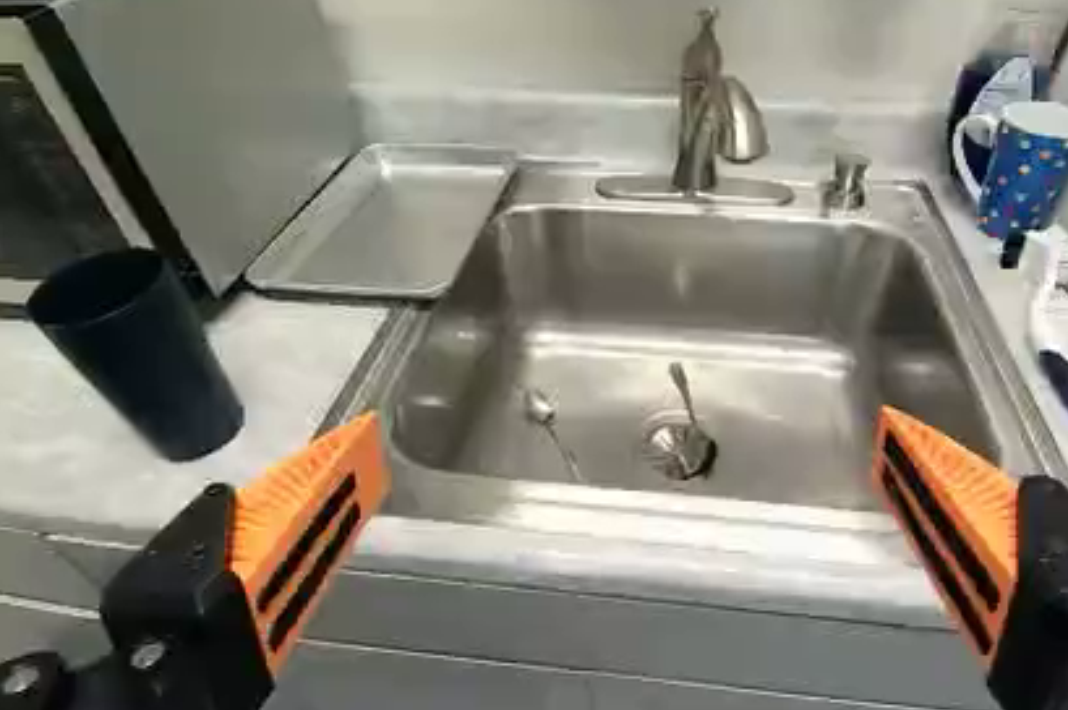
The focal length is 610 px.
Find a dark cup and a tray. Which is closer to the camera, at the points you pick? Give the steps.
Dark cup: pixel (186, 416), depth ~ 46.2 cm
Tray: pixel (387, 231), depth ~ 73.2 cm
Depths: 46.2 < 73.2
Answer: dark cup
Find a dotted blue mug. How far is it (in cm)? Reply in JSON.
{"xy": [1037, 139], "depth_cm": 60.7}
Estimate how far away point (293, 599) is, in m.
0.131
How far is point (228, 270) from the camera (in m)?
0.613
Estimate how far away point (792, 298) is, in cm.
78.2
